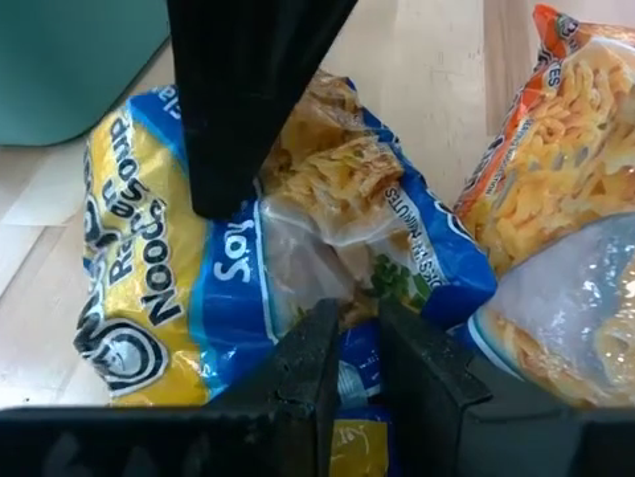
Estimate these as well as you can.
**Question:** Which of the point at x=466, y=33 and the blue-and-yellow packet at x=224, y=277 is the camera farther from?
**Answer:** the point at x=466, y=33

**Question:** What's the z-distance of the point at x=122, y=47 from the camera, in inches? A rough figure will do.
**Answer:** 9in

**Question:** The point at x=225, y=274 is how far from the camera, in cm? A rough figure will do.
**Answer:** 10cm

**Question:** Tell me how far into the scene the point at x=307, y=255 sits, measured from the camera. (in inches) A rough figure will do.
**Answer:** 4in

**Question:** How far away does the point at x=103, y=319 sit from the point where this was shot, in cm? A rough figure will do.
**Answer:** 10cm

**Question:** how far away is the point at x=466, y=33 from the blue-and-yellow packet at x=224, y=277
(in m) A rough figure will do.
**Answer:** 0.16m

